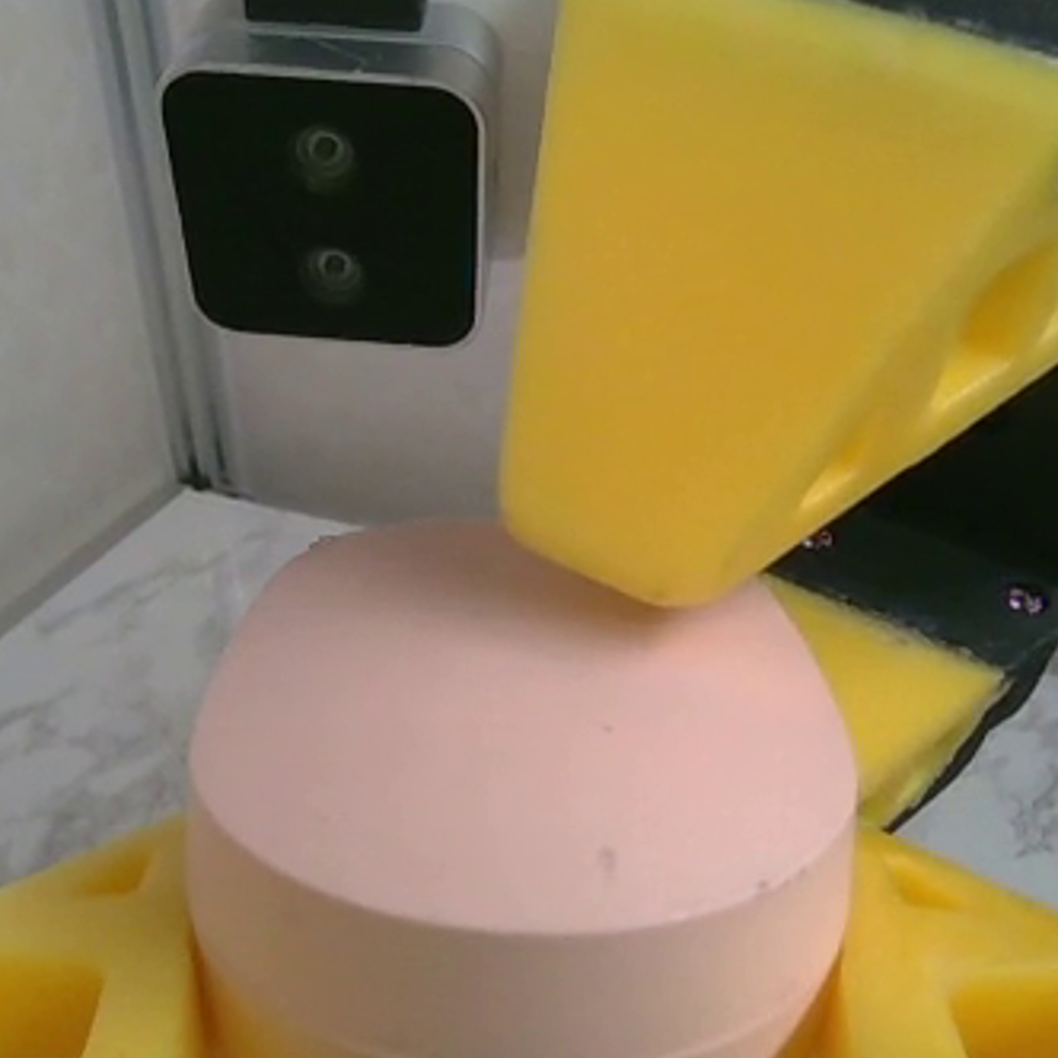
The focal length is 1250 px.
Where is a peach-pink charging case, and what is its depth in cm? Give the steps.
Location: (524, 820)
Endpoints: (191, 815), (833, 965)
Apparent size = √((833 − 191)² + (965 − 815)²) = 659 px
Real size ≈ 3.6 cm
Distance = focal length × real size / apparent size = 1250 × 3.6 / 659 = 6.8 cm
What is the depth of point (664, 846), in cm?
6.2
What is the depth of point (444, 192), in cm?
15.9
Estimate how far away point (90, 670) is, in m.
0.706
